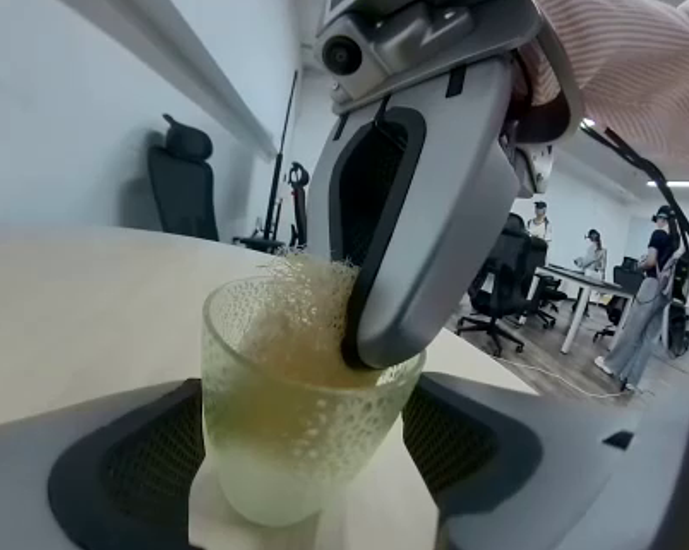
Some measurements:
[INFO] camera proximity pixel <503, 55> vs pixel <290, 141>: Pixel <503, 55>.
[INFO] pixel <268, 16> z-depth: 50.9 inches.
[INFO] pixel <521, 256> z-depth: 76.1 inches.
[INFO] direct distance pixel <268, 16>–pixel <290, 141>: 87.0 inches.
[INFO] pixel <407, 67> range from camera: 3.9 inches.
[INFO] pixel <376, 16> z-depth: 3.7 inches.
